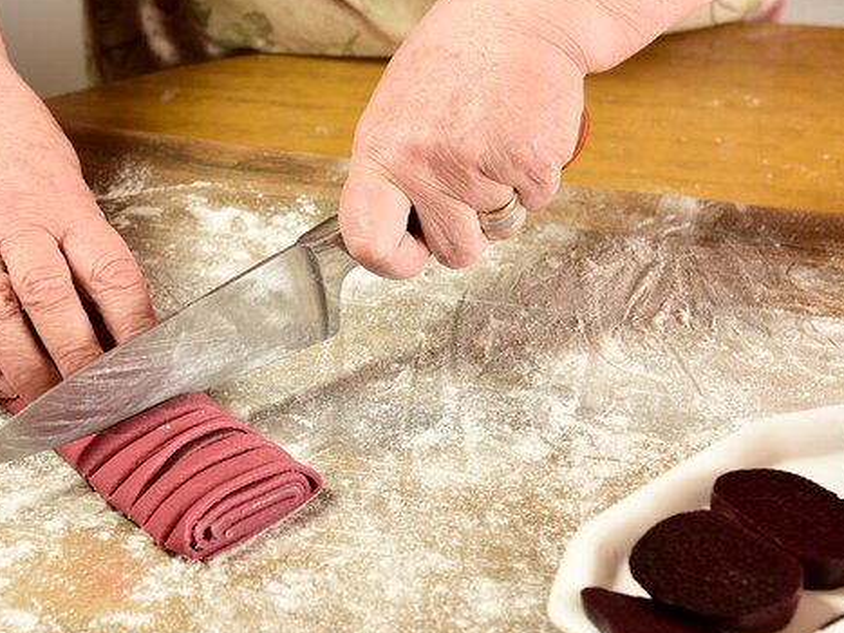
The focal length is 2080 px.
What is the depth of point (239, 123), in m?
1.217
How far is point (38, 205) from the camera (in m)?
0.971
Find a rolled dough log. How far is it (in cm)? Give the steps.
Position in the image: (192, 474)
Edges: (11, 409), (308, 500)
Size in pixels = √((308 - 11)² + (500 - 409)²) = 311 px
Actual size ≈ 13.4 cm
Distance = focal length · actual size / size in pixels = 2080 · 13.4 / 311 = 89.6 cm
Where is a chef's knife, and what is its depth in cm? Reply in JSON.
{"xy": [194, 348], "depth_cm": 93.3}
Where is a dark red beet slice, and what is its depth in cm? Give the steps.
Position in the image: (718, 572)
Edges: (637, 543), (796, 601)
Size in pixels = √((796 - 637)² + (601 - 543)²) = 169 px
Actual size ≈ 6.7 cm
Distance = focal length · actual size / size in pixels = 2080 · 6.7 / 169 = 82.5 cm
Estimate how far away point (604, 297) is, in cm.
104.8
